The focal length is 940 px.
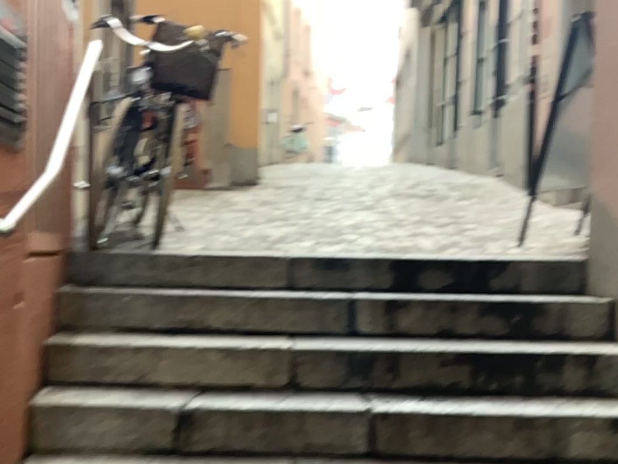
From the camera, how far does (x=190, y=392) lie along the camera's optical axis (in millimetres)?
3215

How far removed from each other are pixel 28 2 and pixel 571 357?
224 centimetres

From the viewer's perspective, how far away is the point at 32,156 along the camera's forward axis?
10.2 ft

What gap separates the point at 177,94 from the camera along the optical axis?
15.1ft

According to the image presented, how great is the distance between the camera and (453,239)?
188 inches

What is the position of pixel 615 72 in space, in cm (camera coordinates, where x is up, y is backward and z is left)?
(62, -379, -119)

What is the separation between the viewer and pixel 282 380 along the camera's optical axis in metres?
3.31

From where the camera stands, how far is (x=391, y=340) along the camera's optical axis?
356 centimetres

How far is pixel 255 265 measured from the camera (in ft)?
12.9

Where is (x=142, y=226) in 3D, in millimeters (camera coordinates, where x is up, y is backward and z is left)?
(27, -4424, 795)

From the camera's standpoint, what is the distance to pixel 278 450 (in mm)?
2972

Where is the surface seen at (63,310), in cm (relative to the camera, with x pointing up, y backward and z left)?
(-31, -364, 97)

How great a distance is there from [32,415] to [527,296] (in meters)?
2.03

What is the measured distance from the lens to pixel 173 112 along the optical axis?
4.62m
